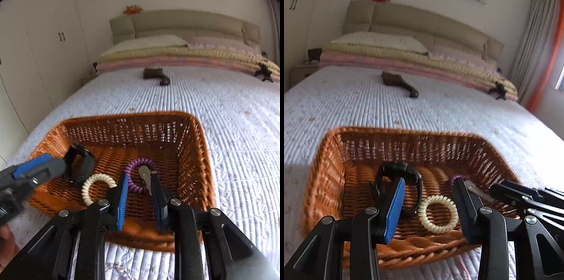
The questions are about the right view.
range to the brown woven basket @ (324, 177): 145mm
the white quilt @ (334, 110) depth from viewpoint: 359mm
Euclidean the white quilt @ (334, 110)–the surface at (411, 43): 899mm
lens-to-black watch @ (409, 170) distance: 182mm
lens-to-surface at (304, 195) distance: 109mm
